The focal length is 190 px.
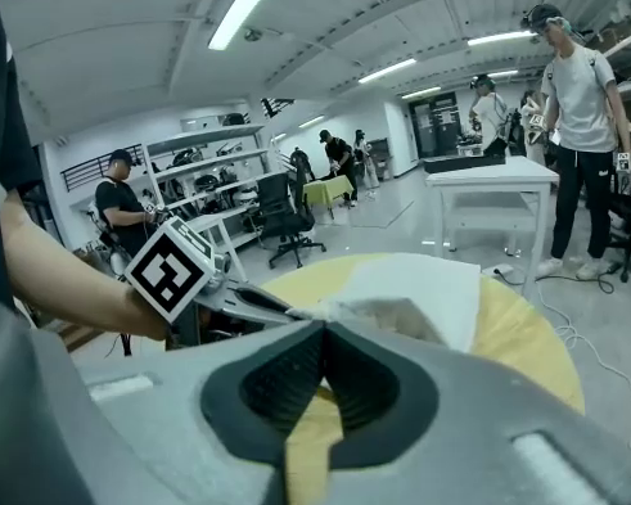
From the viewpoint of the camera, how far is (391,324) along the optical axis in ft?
0.717

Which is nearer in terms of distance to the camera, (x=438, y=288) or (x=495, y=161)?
(x=438, y=288)

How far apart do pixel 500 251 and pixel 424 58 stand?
4422mm

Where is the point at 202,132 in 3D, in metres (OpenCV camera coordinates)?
(-1.624, -1.637, 2.220)

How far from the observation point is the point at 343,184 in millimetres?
3564

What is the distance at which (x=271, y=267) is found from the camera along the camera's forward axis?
2.368 m

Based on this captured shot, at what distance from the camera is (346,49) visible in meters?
2.389

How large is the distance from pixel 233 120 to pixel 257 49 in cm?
123.8

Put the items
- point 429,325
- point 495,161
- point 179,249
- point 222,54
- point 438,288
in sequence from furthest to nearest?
1. point 222,54
2. point 495,161
3. point 438,288
4. point 429,325
5. point 179,249

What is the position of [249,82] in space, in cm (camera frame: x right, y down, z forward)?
(-139.8, -343.9, 301.9)

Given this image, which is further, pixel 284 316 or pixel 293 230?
pixel 293 230

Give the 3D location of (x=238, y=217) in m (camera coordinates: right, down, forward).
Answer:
(-1.411, -0.610, 3.384)

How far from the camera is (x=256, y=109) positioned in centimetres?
337.3

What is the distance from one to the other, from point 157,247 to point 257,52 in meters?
3.801

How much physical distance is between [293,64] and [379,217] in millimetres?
3249

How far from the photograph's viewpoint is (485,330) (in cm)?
23.8

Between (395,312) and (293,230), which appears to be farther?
(293,230)

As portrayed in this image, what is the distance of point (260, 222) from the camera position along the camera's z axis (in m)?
3.101

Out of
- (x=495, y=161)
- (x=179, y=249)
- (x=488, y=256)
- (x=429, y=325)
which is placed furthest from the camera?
(x=488, y=256)

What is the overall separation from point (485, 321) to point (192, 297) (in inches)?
15.61

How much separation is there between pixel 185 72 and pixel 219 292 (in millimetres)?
3867

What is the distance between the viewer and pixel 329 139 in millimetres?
3397

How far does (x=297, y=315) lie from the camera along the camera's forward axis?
24.7 cm
